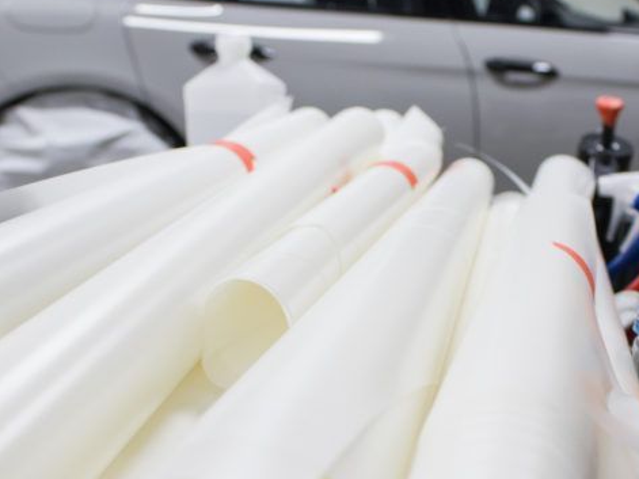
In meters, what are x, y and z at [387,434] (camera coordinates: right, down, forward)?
(0.03, 0.09, 0.43)

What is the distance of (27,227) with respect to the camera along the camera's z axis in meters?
0.58

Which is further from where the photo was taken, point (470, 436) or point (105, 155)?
point (105, 155)

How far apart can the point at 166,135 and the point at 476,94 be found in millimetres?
939

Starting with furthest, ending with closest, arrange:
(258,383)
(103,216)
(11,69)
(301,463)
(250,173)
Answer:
(11,69)
(250,173)
(103,216)
(258,383)
(301,463)

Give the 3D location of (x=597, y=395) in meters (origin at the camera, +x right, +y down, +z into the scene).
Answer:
(0.15, 0.08, 0.48)

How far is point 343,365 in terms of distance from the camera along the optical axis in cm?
43

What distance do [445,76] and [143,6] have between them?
36.2 inches

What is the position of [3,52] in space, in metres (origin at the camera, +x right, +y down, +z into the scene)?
(-0.91, -0.54, 2.81)

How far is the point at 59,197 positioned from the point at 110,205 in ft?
0.19

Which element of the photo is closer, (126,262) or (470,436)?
(470,436)

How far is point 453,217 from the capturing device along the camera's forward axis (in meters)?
0.77

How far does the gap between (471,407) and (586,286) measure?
0.22 m

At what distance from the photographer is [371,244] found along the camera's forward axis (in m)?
0.73

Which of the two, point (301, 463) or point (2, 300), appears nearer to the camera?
point (301, 463)

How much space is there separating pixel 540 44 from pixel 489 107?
247 millimetres

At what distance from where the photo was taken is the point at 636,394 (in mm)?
592

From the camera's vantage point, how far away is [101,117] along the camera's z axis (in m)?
2.83

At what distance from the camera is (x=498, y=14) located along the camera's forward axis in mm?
2931

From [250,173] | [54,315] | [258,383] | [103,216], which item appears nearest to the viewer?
[258,383]

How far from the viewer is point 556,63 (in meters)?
2.80

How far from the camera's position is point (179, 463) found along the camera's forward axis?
343 millimetres

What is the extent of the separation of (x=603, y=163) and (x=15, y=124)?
201 centimetres
